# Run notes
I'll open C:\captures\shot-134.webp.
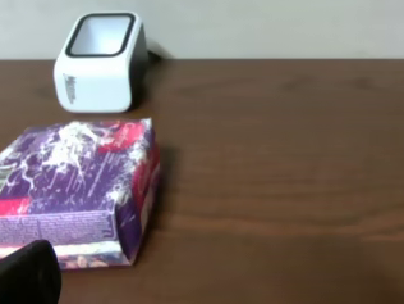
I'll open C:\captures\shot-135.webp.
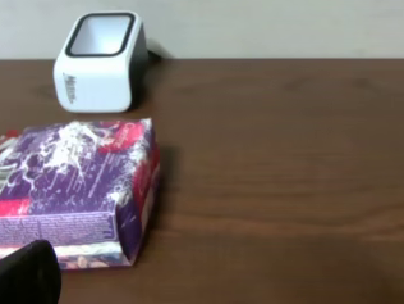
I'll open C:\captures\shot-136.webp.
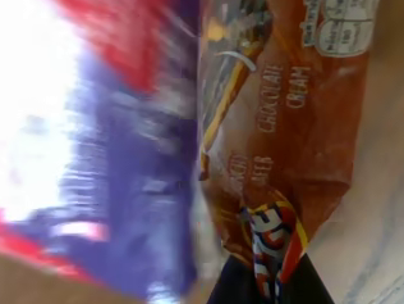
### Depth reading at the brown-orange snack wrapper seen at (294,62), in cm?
8cm.

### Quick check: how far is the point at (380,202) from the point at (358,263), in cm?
3cm.

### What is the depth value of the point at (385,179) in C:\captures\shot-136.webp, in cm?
14cm.

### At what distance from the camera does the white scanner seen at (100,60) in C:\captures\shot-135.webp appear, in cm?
47cm.

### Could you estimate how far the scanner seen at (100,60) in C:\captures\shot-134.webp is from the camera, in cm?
47cm.

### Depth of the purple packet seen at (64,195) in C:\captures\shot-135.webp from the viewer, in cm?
29cm.

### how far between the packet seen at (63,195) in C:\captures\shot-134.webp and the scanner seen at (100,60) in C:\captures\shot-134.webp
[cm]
22cm.

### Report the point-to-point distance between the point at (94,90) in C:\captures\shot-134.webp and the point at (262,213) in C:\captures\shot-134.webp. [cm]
25cm.

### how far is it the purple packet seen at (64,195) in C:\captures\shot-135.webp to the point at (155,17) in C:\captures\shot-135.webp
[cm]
37cm.

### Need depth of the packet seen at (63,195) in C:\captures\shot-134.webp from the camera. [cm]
29cm.

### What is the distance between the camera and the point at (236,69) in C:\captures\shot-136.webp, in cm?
8cm.

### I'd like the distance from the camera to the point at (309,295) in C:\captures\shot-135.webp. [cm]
27cm.

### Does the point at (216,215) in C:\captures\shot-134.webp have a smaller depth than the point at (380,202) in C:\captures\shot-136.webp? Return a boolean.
False

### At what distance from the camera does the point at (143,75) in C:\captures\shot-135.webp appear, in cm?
54cm.

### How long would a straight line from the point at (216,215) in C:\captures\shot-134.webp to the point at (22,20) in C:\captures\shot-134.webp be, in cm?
47cm.

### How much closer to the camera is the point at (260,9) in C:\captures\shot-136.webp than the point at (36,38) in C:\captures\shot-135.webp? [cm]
57cm.

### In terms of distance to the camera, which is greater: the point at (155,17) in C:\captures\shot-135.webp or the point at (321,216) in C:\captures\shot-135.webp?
The point at (155,17) in C:\captures\shot-135.webp.

